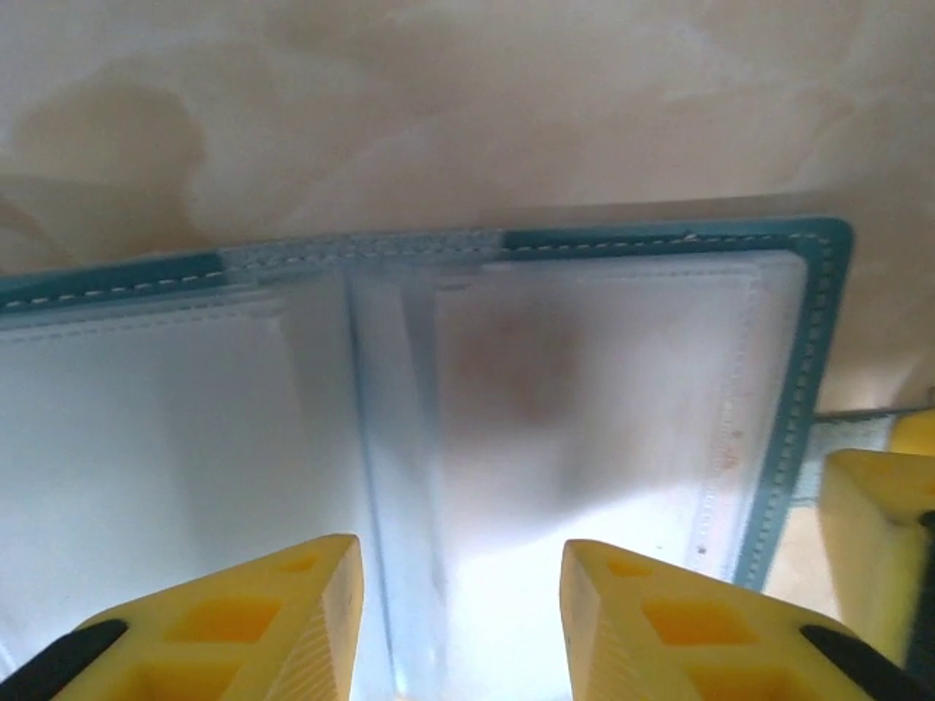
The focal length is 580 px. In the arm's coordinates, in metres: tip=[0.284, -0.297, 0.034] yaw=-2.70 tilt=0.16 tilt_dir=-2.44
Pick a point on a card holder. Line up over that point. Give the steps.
Card holder: pixel (469, 400)
Going straight down, the gripper lands at: (449, 501)
Error right in the image ≈ 0.004 m
Error up in the image ≈ 0.022 m
Image right, in the arm's axes = (cos(yaw), sin(yaw)) = (cos(-2.70), sin(-2.70)) = (-0.904, -0.427)
Image up, in the arm's axes = (-sin(yaw), cos(yaw)) = (0.427, -0.904)
Move = error right × image right + error up × image up = 0.004 × (-0.904, -0.427) + 0.022 × (0.427, -0.904) = (0.006, -0.022) m
Target = tip + move = (0.284, -0.297) + (0.006, -0.022) = (0.290, -0.319) m
Length of the move = √(0.006² + (-0.022)²) = 0.023 m
Lined up before moving (within 0.02 m)? 0.023 ≥ 0.02, so no
